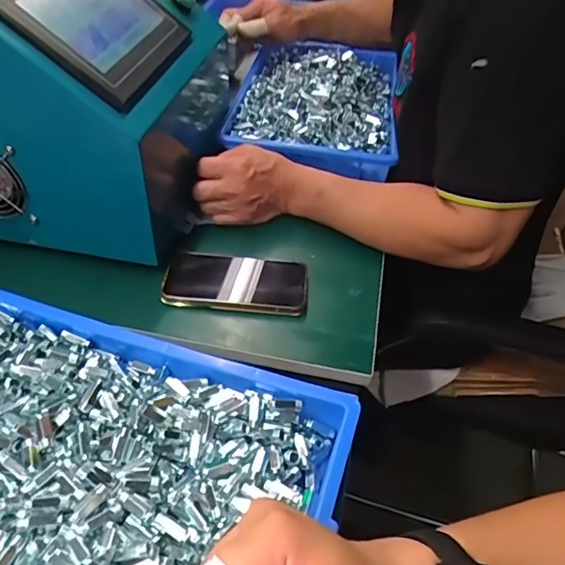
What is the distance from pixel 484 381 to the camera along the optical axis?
862mm

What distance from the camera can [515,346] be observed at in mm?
717

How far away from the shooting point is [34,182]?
20.65 inches

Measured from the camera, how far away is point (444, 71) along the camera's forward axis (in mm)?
540

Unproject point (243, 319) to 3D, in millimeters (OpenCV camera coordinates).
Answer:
(-41, 39, 545)

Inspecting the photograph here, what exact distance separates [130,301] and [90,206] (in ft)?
0.365

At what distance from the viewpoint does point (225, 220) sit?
645 millimetres

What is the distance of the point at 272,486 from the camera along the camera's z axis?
379mm

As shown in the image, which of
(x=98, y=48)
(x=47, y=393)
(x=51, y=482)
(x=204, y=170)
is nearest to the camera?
(x=51, y=482)

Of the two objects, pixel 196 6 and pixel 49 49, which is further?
pixel 196 6

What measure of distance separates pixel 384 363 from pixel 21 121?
2.093 feet

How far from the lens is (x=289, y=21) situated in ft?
2.880

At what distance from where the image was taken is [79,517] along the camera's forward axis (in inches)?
13.94

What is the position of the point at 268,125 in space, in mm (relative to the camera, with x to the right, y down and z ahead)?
(-19, -219, 726)

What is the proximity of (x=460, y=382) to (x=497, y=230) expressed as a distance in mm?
396

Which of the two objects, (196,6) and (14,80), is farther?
(196,6)

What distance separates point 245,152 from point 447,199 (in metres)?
0.241

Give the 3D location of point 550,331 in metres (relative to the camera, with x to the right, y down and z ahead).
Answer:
(0.367, 0.067, 0.714)

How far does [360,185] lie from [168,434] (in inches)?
14.66

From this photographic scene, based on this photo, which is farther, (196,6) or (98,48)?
(196,6)

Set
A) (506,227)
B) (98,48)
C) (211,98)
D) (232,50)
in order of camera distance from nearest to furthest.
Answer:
(98,48) < (506,227) < (211,98) < (232,50)

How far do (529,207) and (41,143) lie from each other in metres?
0.489

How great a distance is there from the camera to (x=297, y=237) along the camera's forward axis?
2.098 ft
